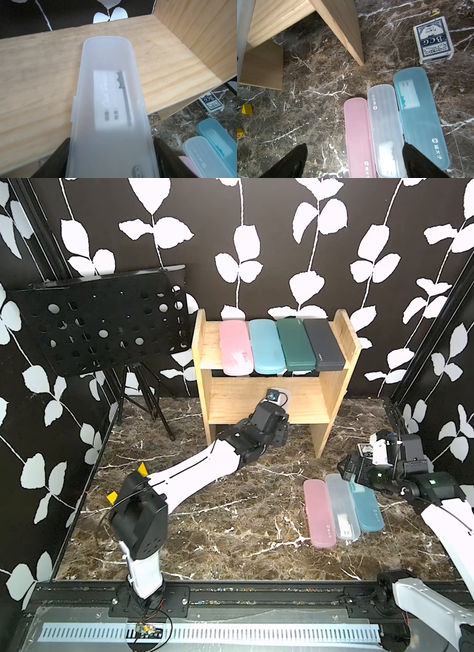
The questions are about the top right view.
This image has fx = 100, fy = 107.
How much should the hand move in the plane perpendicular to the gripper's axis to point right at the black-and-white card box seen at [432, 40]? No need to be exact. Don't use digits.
Nineteen centimetres right, eight centimetres up.
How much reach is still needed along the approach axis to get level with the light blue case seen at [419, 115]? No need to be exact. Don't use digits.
Twelve centimetres.
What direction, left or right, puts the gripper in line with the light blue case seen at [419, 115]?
Right.
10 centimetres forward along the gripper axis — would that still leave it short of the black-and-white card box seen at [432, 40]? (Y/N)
Y.
